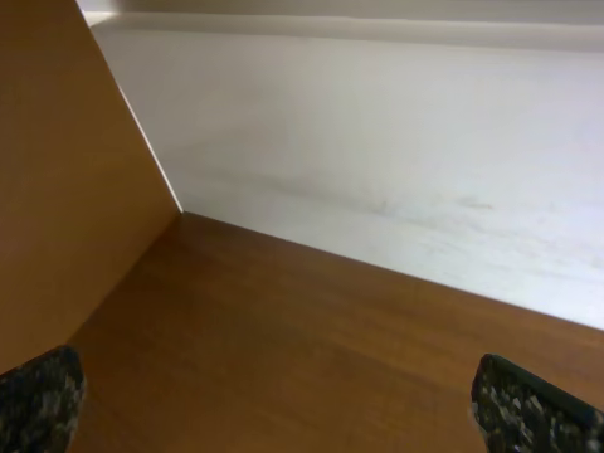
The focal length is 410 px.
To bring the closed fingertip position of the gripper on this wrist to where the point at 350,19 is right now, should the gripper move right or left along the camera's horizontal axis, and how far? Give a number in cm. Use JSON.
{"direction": "right", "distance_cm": 5.2}

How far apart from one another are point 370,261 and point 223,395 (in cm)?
30.2

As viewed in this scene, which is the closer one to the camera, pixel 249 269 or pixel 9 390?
pixel 9 390

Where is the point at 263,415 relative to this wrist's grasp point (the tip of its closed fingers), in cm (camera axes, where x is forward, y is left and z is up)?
(42.7, 4.5, -21.0)

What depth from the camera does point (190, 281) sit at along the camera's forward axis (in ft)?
2.270

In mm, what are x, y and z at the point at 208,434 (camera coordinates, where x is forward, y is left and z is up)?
(514, 120, -266)

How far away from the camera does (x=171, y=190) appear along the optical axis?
78.4cm

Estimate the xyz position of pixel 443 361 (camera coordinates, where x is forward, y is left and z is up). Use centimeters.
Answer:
(54.4, -18.7, -17.9)

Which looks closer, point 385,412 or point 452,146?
point 452,146

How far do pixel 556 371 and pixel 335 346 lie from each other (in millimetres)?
279

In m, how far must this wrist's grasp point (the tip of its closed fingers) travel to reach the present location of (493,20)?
0.368

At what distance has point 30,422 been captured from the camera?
7.4cm

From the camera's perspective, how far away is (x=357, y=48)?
415mm

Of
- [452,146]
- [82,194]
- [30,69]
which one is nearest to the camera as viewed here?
[452,146]

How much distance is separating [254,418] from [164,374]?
15.3 cm

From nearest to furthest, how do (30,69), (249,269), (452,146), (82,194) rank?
(452,146) → (30,69) → (82,194) → (249,269)

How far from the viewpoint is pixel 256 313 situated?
63.2cm

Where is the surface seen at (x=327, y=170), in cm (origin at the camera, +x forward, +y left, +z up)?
(56.1, -3.5, 7.6)

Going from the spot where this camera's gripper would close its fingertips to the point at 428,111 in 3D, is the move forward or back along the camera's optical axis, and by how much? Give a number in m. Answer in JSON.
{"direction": "forward", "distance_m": 0.338}

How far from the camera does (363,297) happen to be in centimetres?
62.9

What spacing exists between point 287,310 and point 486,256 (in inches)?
11.50

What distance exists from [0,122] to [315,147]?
396mm

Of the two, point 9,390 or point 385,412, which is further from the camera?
point 385,412

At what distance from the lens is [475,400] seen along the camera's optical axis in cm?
10.0

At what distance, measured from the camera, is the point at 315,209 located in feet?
2.084

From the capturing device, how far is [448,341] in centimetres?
56.3

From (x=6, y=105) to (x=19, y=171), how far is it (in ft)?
0.278
